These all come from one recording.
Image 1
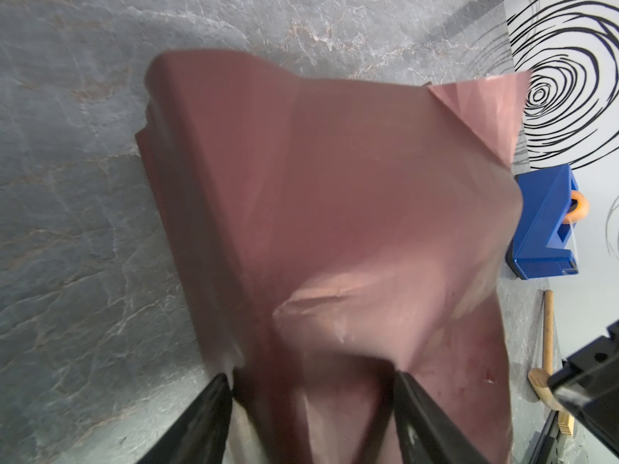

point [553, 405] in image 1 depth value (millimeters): 375
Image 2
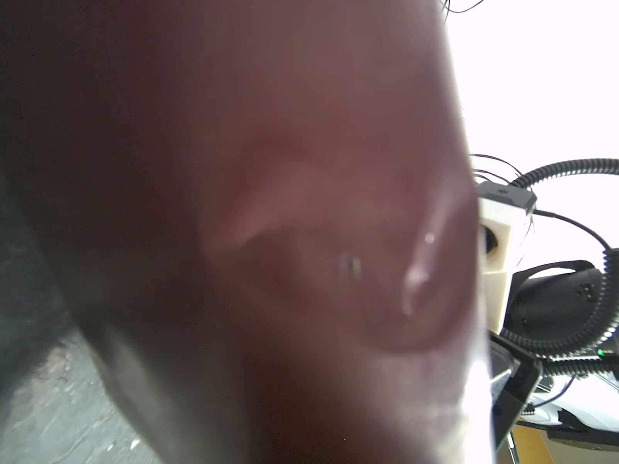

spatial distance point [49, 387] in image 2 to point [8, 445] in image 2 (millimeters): 13
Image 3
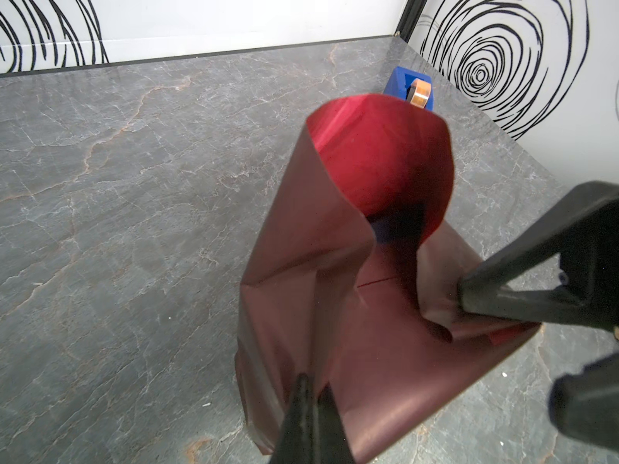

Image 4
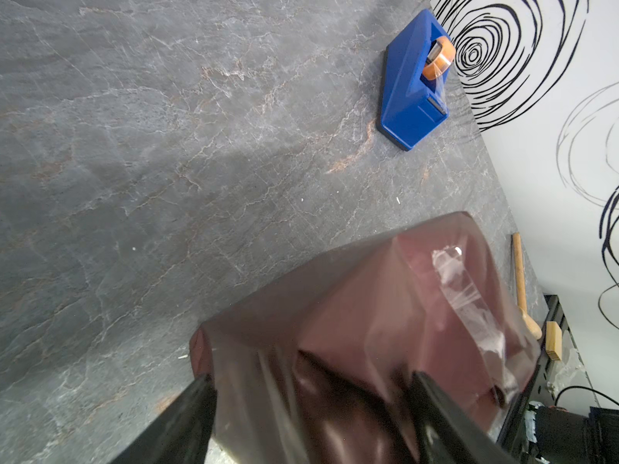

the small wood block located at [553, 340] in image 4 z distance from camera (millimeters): 468
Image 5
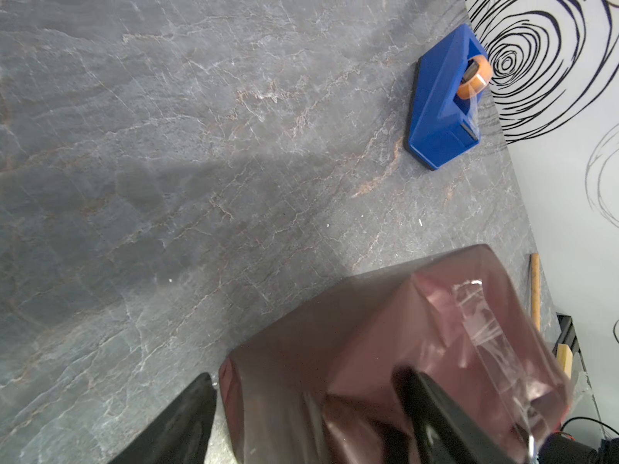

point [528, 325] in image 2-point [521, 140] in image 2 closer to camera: point [528, 325] in image 2
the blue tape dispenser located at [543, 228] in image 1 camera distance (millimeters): 361
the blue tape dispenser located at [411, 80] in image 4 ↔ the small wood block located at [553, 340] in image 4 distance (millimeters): 509
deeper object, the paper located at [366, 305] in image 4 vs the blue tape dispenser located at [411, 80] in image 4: blue tape dispenser
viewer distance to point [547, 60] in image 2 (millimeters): 487
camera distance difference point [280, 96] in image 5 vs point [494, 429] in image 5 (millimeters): 141
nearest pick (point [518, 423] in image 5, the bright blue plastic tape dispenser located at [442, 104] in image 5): point [518, 423] in image 5
